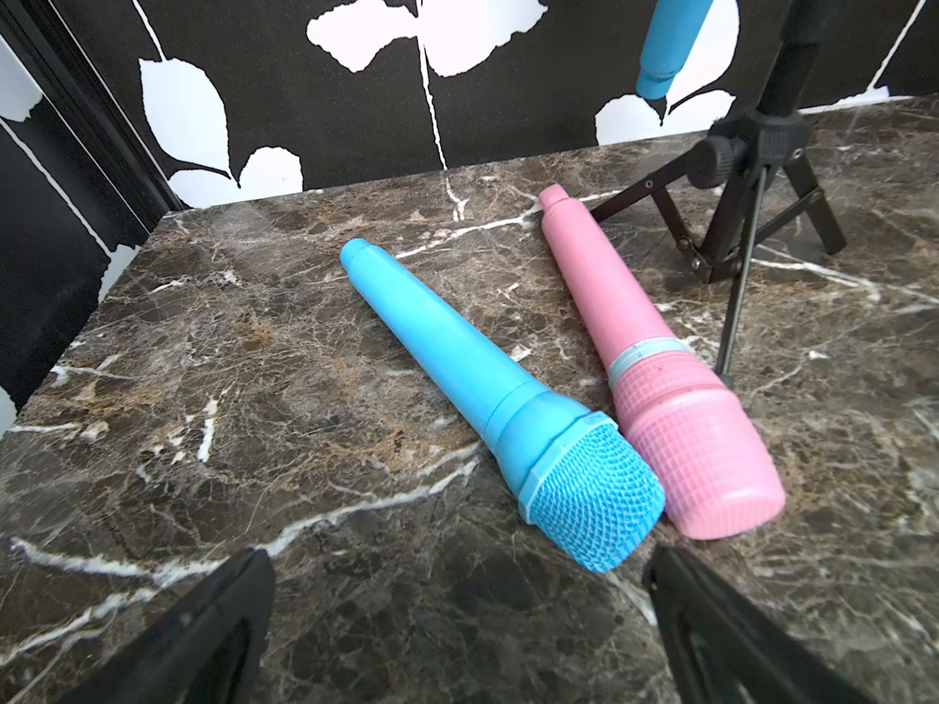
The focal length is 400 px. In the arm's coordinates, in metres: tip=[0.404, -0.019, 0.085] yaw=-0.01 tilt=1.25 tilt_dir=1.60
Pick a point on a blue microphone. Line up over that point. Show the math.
Blue microphone: at (472, 389)
Where the gripper would land: (481, 631)
Offset right in the image ≈ 0.002 m
Offset up in the image ≈ 0.078 m
Image right, in the arm's axes = (cos(yaw), sin(yaw)) = (cos(-0.01), sin(-0.01)) = (1.000, -0.010)
Image up, in the arm's axes = (-sin(yaw), cos(yaw)) = (0.010, 1.000)
Move = offset right × image right + offset up × image up = 0.002 × (1.000, -0.010) + 0.078 × (0.010, 1.000) = (0.003, 0.078) m
New position = tip + move = (0.404, -0.019) + (0.003, 0.078) = (0.407, 0.059) m
Distance to move = √(0.003² + 0.078²) = 0.078 m
Lined up already (within 0.02 m)? 0.078 ≥ 0.02, so no
